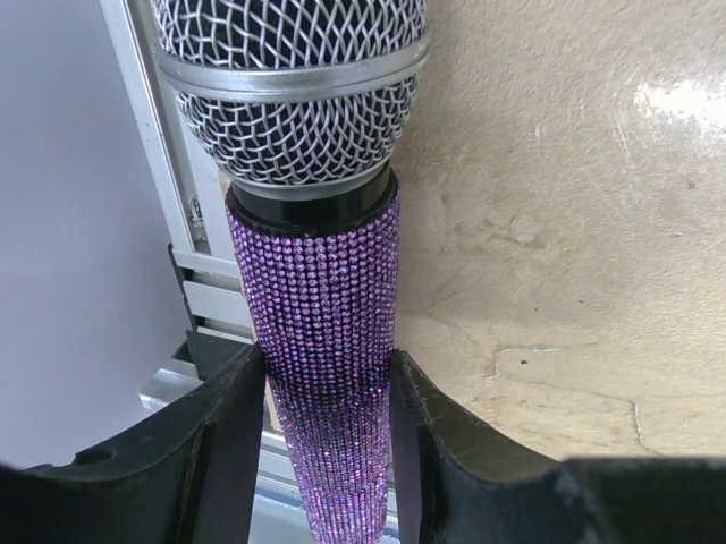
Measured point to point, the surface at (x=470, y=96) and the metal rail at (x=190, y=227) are 13 centimetres apart.
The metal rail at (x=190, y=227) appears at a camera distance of 20 centimetres.
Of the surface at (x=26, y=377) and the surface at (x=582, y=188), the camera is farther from the surface at (x=26, y=377).
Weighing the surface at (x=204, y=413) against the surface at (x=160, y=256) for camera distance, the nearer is the surface at (x=204, y=413).
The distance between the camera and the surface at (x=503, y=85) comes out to 11 centimetres.
